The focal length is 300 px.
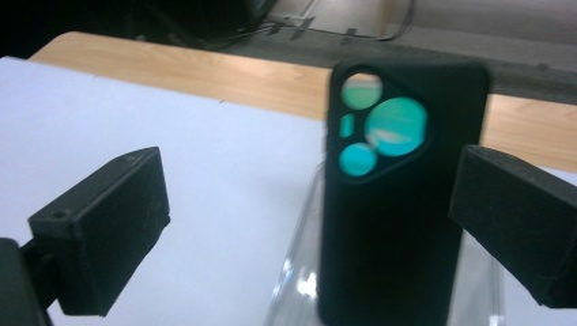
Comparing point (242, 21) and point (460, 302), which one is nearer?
point (460, 302)

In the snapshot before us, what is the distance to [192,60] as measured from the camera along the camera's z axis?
0.427 meters

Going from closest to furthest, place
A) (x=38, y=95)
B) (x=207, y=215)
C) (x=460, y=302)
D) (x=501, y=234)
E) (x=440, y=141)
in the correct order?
(x=501, y=234), (x=440, y=141), (x=460, y=302), (x=207, y=215), (x=38, y=95)

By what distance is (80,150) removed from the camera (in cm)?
32.6

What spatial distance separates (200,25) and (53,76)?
1187 millimetres

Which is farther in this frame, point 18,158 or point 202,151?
point 18,158

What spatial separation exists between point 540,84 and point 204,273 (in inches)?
59.52

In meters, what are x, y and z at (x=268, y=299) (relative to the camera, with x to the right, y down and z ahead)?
(-0.014, 0.099, 0.213)

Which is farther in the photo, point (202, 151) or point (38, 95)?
point (38, 95)

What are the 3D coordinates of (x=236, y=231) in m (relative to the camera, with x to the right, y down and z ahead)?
(-0.043, 0.058, 0.247)

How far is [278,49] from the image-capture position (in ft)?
5.044

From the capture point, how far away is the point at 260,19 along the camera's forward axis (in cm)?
163.6

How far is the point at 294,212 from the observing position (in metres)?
0.249

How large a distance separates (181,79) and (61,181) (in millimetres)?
190

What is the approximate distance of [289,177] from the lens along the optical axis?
26.9 centimetres

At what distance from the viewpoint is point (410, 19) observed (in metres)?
1.489

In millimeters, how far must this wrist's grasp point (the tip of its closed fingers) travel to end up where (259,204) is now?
152

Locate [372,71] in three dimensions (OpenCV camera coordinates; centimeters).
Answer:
(3.8, -4.2, 13.4)

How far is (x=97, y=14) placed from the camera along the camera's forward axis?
1283 mm

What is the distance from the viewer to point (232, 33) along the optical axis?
1562 millimetres

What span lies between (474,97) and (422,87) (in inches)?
0.88

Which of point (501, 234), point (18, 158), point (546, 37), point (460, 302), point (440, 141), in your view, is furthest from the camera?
point (546, 37)

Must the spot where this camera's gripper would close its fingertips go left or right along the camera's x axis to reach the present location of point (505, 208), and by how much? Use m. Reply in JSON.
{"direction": "right", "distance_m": 0.045}

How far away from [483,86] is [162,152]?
28.2cm

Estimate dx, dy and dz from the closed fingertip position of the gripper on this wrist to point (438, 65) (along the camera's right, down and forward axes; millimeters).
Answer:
(57, -49, 15)

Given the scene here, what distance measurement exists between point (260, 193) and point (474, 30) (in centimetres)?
164.4

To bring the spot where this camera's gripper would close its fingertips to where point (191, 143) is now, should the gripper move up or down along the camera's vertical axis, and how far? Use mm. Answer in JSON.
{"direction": "up", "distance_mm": 27}
